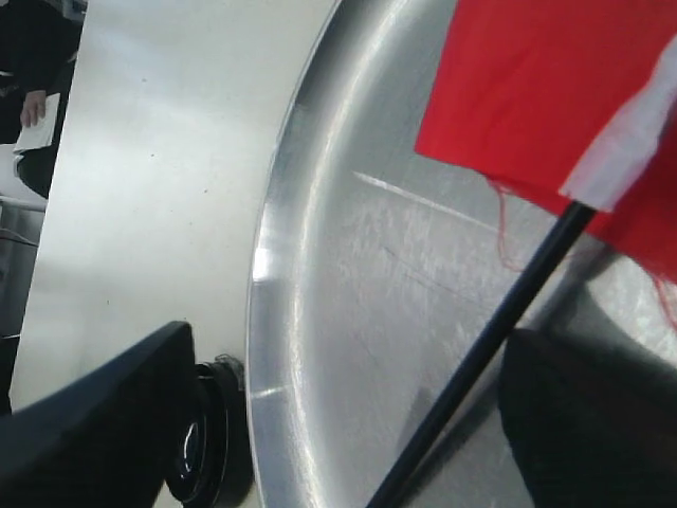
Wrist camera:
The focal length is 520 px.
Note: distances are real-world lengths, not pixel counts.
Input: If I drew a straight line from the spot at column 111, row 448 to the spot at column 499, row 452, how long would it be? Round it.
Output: 9 centimeters
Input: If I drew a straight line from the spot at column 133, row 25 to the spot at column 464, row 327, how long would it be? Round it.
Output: 42 centimeters
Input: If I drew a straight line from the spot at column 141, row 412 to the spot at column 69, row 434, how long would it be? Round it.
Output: 2 centimeters
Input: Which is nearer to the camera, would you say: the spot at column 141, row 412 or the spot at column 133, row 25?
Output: the spot at column 141, row 412
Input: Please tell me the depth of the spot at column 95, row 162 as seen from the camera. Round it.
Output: 49 centimeters
